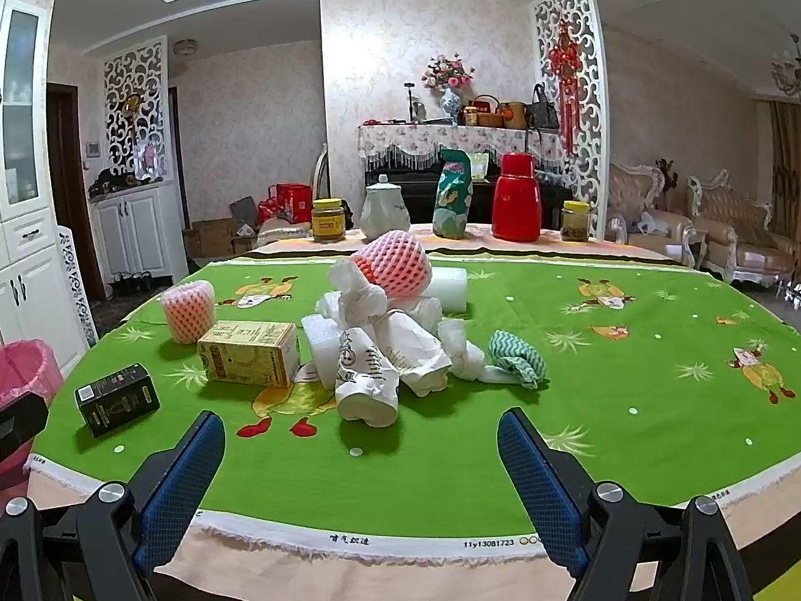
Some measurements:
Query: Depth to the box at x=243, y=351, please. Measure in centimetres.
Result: 36.3 centimetres from the camera.
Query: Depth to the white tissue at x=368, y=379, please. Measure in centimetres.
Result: 30.1 centimetres from the camera.
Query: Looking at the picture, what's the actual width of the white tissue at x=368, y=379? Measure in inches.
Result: Somewhere near 2.0 inches.
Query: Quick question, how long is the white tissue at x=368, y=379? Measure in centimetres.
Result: Estimated 7.3 centimetres.
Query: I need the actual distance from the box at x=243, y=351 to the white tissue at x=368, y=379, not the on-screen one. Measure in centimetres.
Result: roughly 14.0 centimetres
